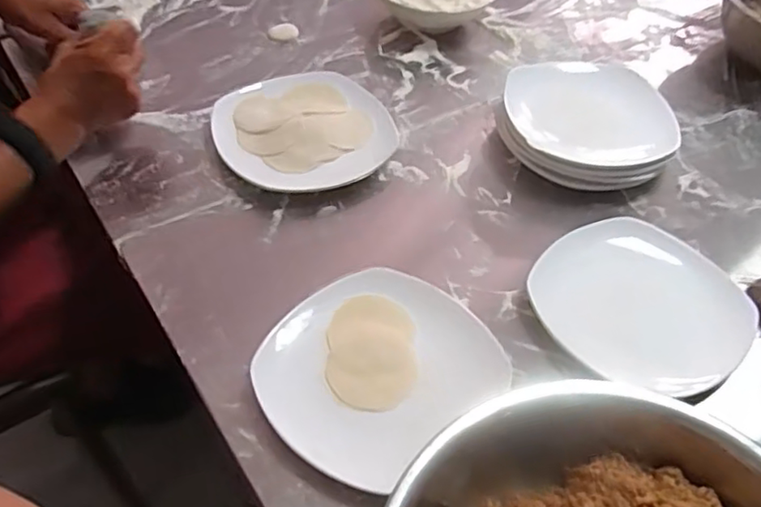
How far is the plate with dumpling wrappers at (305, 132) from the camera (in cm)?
66.7
